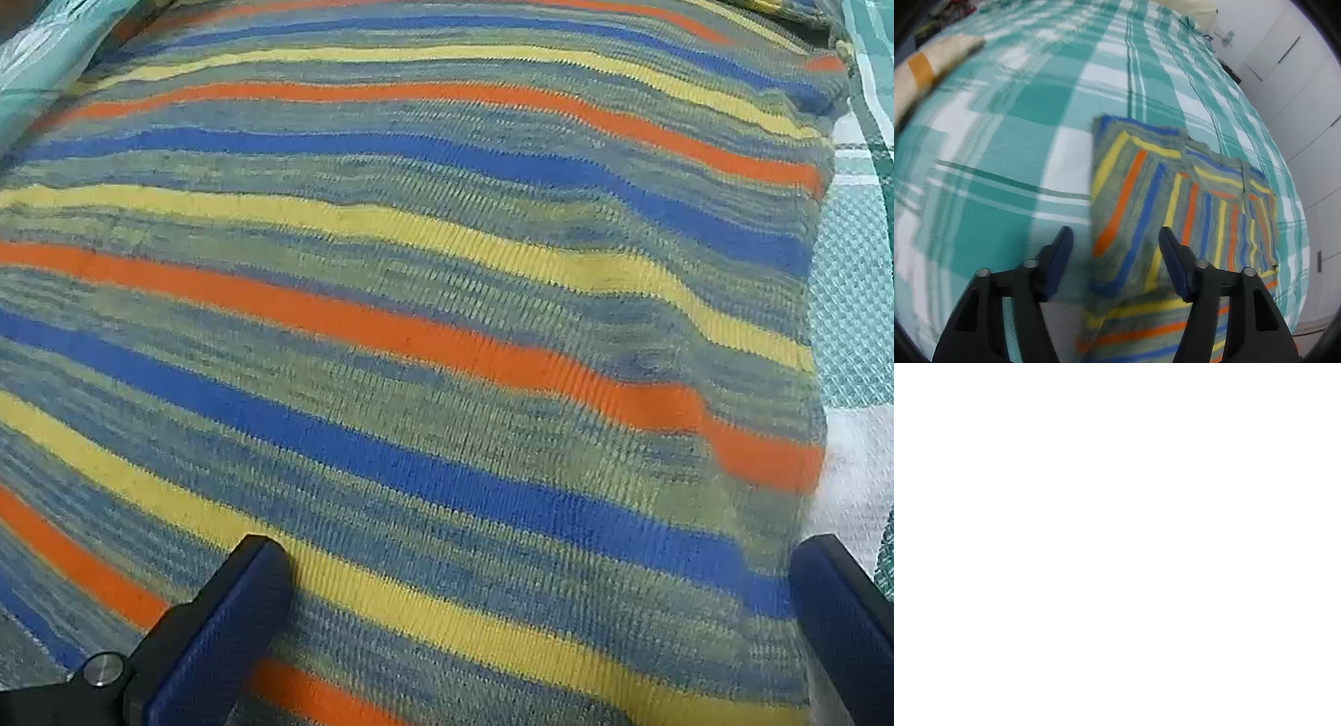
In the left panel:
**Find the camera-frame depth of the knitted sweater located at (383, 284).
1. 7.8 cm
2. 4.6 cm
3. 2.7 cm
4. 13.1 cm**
4.

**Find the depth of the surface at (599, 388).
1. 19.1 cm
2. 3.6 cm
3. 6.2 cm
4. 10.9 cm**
4.

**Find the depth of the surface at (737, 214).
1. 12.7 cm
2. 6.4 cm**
1.

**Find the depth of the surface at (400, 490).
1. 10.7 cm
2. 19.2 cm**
1.

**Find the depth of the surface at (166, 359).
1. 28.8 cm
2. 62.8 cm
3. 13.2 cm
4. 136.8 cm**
3.

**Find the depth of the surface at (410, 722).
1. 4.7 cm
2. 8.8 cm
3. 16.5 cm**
2.

